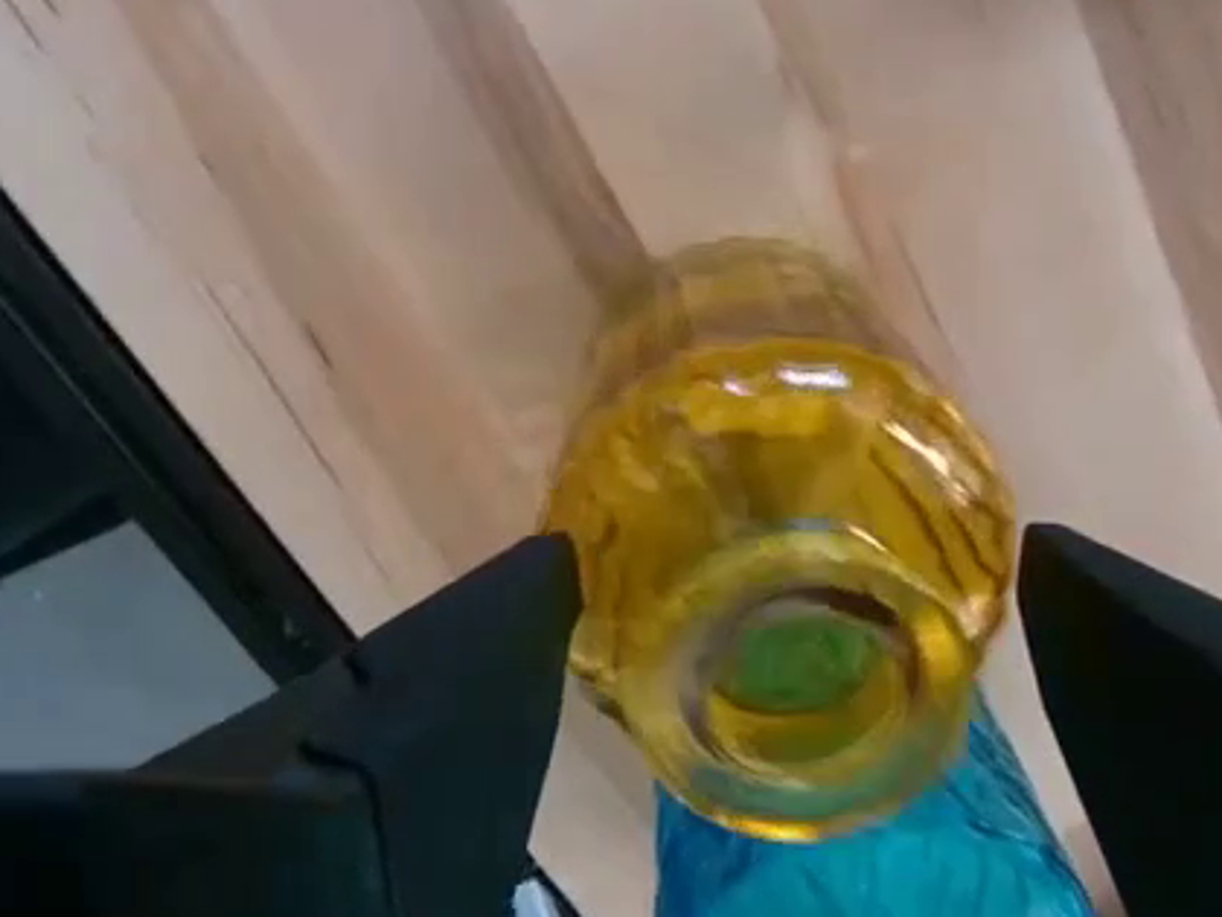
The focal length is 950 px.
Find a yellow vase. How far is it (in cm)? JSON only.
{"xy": [784, 505], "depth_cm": 9.5}
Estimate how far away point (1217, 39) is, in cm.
16.6
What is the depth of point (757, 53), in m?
0.162
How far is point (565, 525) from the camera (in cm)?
10.5
